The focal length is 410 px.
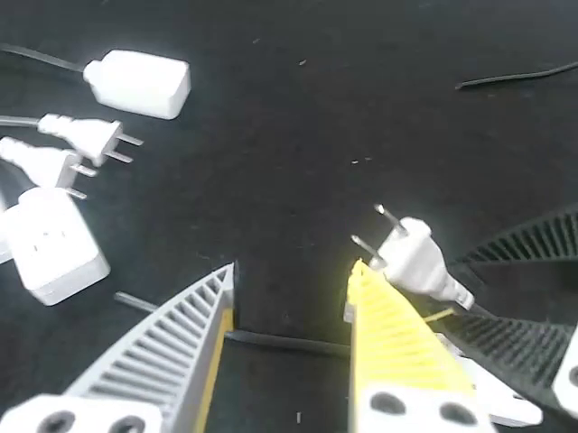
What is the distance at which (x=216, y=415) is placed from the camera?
0.564 ft

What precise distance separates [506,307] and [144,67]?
242mm

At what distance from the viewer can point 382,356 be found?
0.275ft

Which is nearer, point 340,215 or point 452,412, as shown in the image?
point 452,412

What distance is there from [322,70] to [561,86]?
17.9cm

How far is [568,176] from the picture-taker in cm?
26.0

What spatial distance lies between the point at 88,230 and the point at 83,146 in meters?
0.058

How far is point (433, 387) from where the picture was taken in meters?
0.077

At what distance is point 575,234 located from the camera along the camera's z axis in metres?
0.123

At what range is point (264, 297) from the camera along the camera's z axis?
201 millimetres

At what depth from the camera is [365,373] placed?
0.079 metres

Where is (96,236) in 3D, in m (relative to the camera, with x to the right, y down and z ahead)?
(-0.093, 0.014, 0.210)

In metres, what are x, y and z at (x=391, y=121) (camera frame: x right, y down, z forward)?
(0.075, -0.059, 0.273)

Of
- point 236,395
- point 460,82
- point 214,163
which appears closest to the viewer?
point 236,395

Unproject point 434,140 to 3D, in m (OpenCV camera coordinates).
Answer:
(0.101, -0.045, 0.267)

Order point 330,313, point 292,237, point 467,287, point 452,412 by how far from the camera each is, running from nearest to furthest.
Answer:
1. point 452,412
2. point 467,287
3. point 330,313
4. point 292,237

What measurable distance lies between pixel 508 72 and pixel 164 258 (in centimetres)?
28.1

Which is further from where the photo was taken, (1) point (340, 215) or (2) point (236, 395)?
(1) point (340, 215)

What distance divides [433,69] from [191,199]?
0.671 feet

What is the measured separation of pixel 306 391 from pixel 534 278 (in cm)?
10.3

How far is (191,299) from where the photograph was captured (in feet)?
0.355

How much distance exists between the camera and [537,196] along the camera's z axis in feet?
0.819
